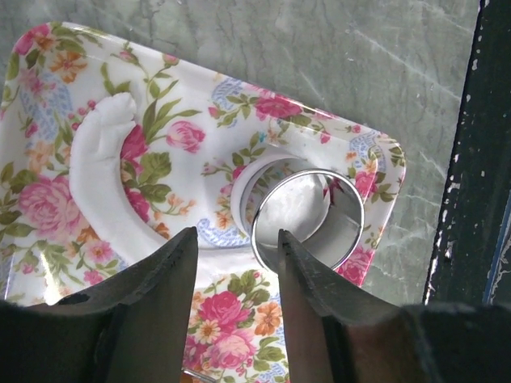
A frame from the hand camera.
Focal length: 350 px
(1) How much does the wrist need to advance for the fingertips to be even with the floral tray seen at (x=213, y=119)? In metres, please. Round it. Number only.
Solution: 0.07
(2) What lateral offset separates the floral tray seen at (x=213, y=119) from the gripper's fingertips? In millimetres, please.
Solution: left: 15
